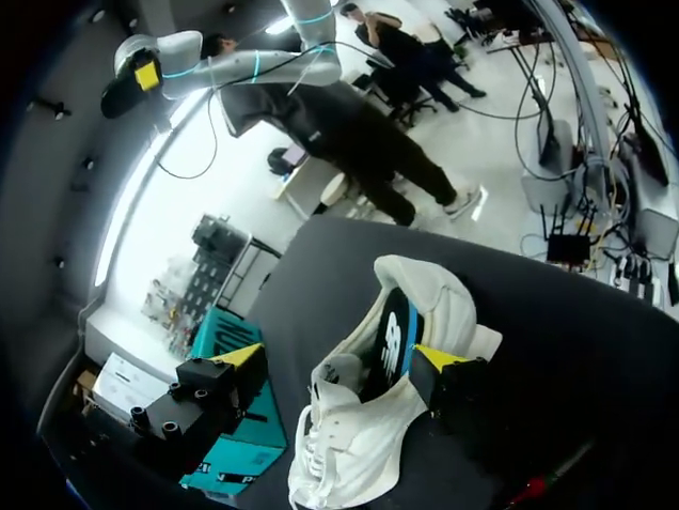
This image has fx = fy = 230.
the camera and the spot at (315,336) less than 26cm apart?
no
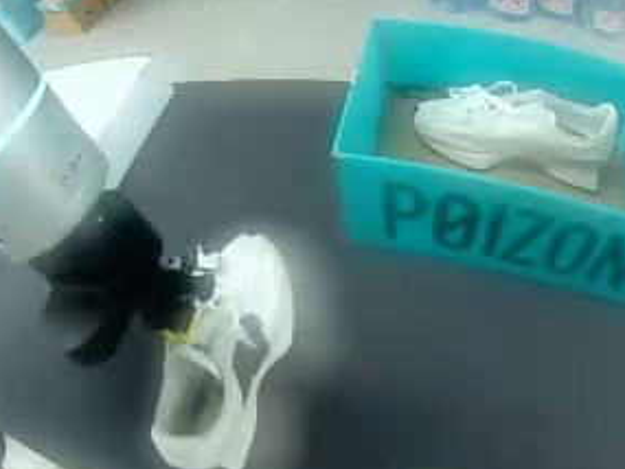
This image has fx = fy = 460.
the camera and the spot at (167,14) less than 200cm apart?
no
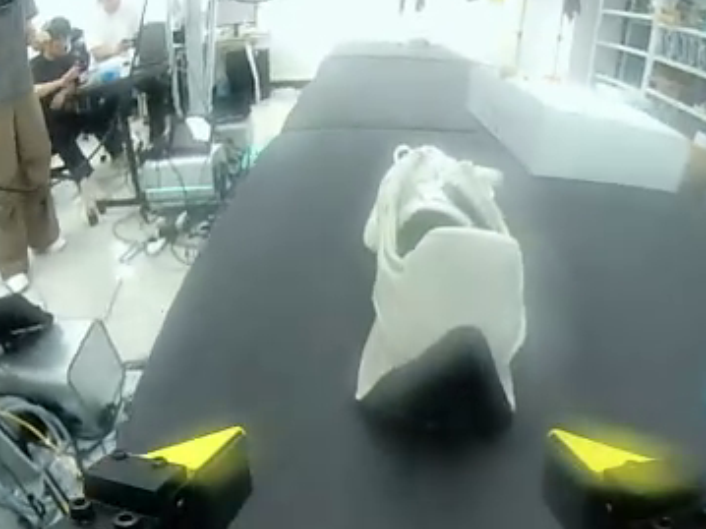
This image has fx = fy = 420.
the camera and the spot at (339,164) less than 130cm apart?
yes
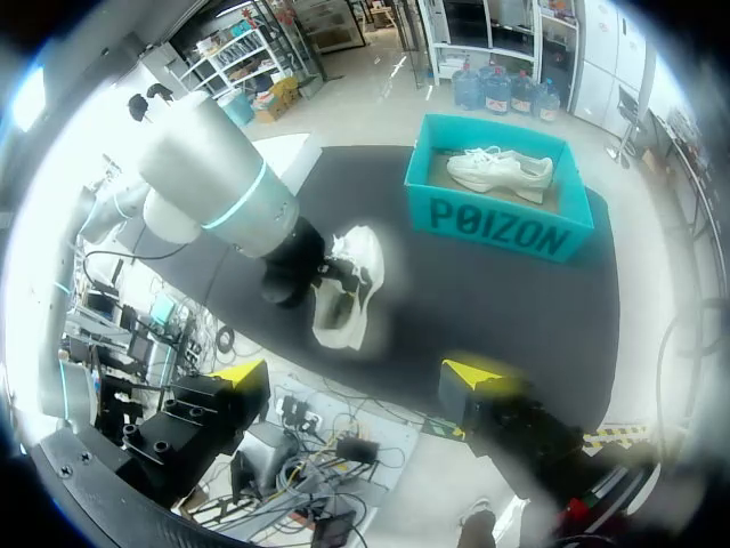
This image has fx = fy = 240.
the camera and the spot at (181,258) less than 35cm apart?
no
